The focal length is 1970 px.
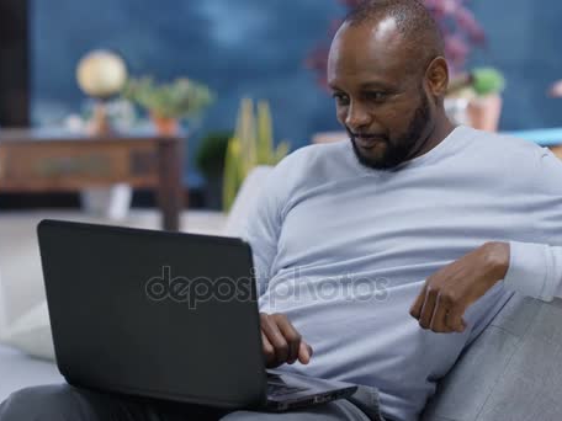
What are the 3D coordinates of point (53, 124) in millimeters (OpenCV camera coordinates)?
(-1151, -434, 9947)

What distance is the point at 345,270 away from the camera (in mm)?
3074

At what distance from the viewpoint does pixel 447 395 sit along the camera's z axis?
299 centimetres

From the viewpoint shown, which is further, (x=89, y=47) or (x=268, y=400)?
(x=89, y=47)

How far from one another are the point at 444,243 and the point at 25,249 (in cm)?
481

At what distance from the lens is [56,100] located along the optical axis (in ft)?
33.8

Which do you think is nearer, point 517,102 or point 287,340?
point 287,340

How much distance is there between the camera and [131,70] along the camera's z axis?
1043 cm

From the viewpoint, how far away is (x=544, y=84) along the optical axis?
1033cm

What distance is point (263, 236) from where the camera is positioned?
3.31 m

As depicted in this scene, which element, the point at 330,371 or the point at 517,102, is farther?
the point at 517,102

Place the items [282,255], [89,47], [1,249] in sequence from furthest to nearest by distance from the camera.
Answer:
[89,47] > [1,249] > [282,255]

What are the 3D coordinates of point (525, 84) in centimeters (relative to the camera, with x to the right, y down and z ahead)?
(129, -67, 1038)

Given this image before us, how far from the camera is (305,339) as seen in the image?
3.04 m

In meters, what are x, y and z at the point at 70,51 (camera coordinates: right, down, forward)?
(-1.10, -0.83, 10.25)

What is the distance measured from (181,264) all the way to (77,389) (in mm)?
395

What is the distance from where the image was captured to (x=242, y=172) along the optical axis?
744cm

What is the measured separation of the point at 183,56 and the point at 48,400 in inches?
308

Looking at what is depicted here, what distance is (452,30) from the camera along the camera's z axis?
33.2ft

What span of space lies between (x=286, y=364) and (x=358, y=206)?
0.32 m

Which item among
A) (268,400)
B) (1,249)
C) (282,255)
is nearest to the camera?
(268,400)

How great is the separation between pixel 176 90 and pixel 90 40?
1830 millimetres

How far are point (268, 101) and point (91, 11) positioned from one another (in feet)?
3.67
